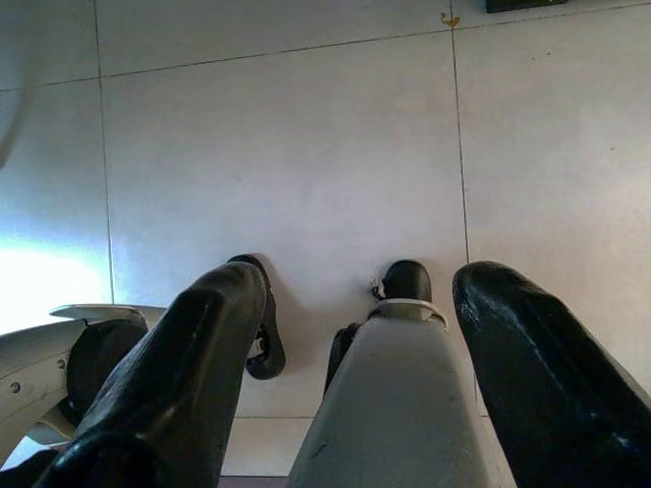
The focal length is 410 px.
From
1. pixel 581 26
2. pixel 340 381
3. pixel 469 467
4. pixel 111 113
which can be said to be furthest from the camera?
pixel 111 113

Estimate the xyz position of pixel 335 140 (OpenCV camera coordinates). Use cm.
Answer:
(1.6, -15.5, 63.0)

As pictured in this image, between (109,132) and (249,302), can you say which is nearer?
(249,302)

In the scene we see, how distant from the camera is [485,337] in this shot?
0.087m

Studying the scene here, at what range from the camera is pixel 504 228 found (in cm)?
60.5

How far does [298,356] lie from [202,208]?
284mm

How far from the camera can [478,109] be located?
604mm

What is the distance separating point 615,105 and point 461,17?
254mm

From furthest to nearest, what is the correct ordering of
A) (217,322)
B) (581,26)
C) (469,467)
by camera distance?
(581,26)
(469,467)
(217,322)

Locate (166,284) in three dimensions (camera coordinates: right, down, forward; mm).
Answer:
(-265, 71, 688)

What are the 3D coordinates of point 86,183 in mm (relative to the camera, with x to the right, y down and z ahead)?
(-410, -101, 707)

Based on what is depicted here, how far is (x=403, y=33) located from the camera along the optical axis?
0.613 m

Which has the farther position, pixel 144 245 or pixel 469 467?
pixel 144 245

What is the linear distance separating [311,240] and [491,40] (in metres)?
0.399

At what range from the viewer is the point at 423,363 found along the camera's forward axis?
18.5 cm

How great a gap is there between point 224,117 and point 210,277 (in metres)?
0.620

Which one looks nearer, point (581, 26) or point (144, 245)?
point (581, 26)

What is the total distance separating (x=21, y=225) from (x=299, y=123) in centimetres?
53.9

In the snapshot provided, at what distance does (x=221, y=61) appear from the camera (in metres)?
0.652

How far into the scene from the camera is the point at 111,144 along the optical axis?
0.693m

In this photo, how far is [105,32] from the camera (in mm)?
685

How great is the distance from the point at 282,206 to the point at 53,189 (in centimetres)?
41.9

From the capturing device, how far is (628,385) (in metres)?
0.059
